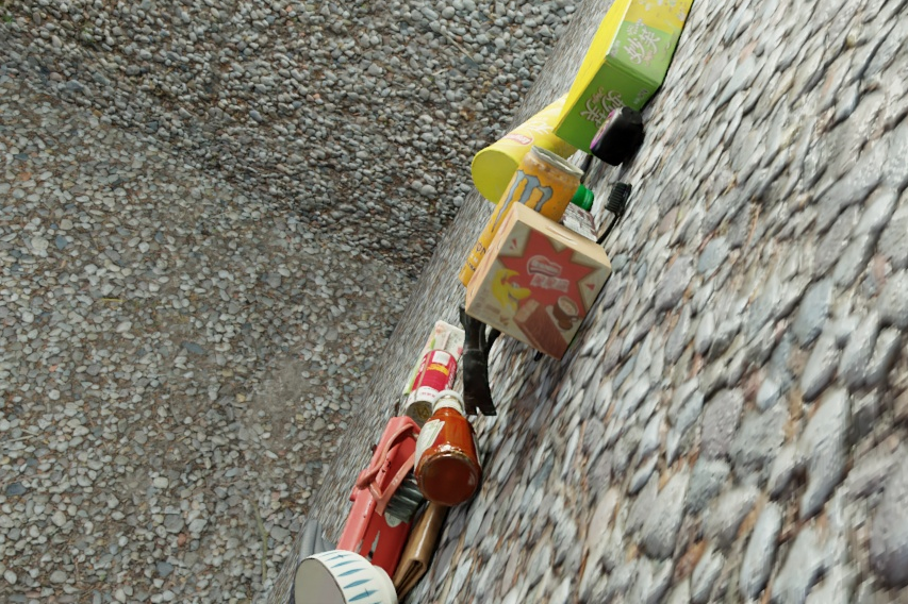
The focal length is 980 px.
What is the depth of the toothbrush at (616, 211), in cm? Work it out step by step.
Edges: (626, 182), (550, 355)
Actual span across the view ≈ 17.4 cm
Apparent span = √((626 - 550)² + (355 - 182)²) = 189 px
Distance from the camera = focal length × actual span / apparent span = 980 × 17.4 / 189 = 90.2 cm
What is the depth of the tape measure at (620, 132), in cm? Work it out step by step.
Edges: (636, 110), (604, 162)
Actual span across the view ≈ 6.2 cm
Apparent span = √((636 - 604)² + (162 - 110)²) = 61 px
Distance from the camera = focal length × actual span / apparent span = 980 × 6.2 / 61 = 99.6 cm
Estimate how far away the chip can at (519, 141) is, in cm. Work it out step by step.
Edges: (471, 176), (561, 116)
Actual span across the view ≈ 13.1 cm
Apparent span = √((561 - 471)² + (176 - 116)²) = 108 px
Distance from the camera = focal length × actual span / apparent span = 980 × 13.1 / 108 = 118.9 cm
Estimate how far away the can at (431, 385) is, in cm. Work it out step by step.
Edges: (445, 351), (418, 425)
Actual span across the view ≈ 10.9 cm
Apparent span = √((445 - 418)² + (425 - 351)²) = 79 px
Distance from the camera = focal length × actual span / apparent span = 980 × 10.9 / 79 = 135.2 cm
